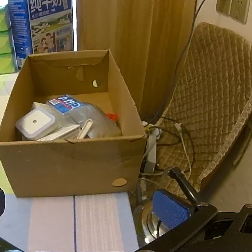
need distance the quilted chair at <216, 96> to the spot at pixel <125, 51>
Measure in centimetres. I get 40.8 cm.
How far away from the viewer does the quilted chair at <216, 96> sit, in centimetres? Roughly 73.1 cm.
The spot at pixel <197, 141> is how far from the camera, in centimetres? Close to 83.7 cm.
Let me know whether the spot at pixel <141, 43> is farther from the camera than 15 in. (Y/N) Y.
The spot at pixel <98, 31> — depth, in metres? I'd estimate 0.819 m.
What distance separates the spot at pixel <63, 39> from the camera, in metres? The camera is 0.765 m from the spot at pixel <63, 39>.
